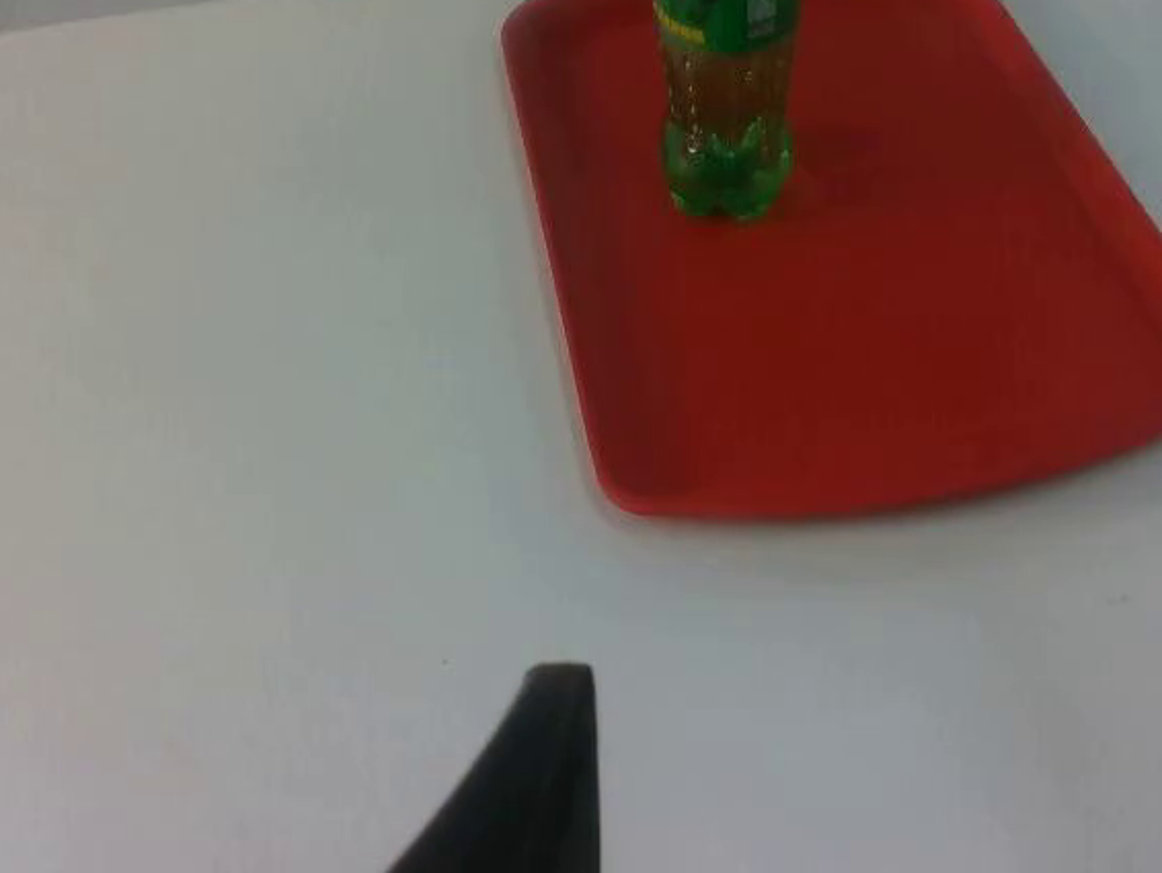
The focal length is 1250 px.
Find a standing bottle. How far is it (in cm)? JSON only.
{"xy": [729, 54], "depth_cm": 50.4}
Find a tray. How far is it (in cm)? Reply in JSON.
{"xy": [990, 383], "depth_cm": 50.5}
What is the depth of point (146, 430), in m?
0.518
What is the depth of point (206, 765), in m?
0.423
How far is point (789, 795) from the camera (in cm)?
40.4
